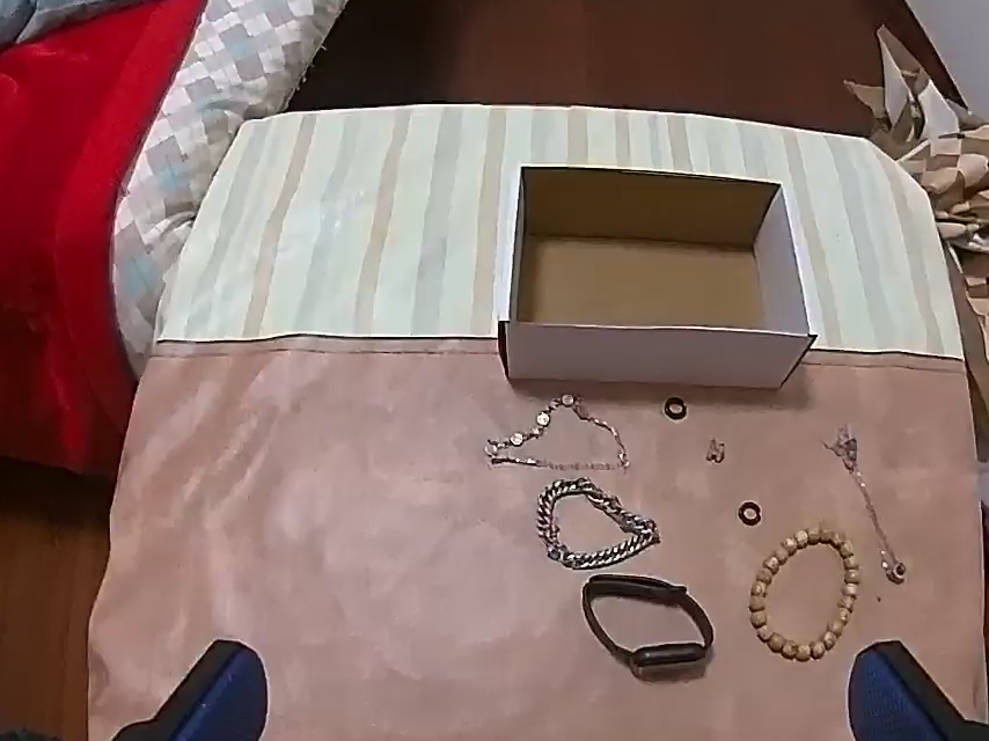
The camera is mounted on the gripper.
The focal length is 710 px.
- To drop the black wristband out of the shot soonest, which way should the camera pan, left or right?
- Left
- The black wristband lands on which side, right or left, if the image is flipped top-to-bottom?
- Right
